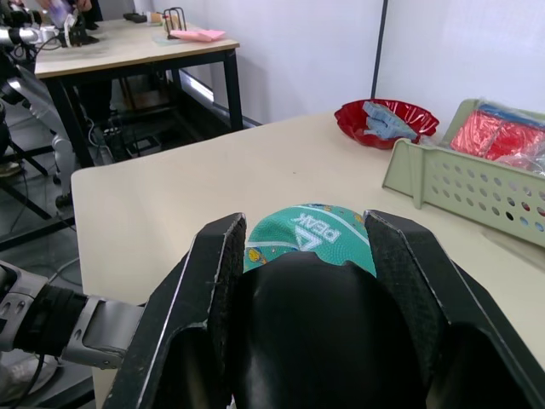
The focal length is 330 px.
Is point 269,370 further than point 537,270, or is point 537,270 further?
point 537,270

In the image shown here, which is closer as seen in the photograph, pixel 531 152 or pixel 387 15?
pixel 531 152

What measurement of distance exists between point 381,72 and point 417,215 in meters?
0.60

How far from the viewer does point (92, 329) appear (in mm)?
310

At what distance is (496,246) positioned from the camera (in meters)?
0.48

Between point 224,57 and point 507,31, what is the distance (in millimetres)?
1033

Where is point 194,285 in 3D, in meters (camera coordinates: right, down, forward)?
(-0.015, 0.016, 0.063)

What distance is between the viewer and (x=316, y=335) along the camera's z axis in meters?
0.06

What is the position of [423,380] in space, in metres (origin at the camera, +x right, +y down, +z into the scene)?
(0.029, 0.034, 0.062)

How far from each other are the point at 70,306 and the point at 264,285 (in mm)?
310

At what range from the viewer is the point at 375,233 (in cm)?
8.9

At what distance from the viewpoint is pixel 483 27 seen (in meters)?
0.71

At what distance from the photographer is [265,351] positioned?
0.06m

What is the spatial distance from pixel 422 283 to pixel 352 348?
0.71 inches

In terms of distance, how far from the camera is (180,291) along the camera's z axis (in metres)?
0.06

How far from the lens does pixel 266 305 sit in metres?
0.07

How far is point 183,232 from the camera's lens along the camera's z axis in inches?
21.42

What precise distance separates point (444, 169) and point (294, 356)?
20.57 inches

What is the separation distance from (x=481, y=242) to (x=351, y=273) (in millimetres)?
508

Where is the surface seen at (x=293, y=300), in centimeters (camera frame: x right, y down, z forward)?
(0.4, 2.0, 7.0)

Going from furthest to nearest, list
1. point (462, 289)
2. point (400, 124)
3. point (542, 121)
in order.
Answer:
point (400, 124)
point (542, 121)
point (462, 289)

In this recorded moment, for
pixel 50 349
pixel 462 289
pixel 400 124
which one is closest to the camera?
pixel 462 289

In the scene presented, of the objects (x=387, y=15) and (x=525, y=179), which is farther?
(x=387, y=15)
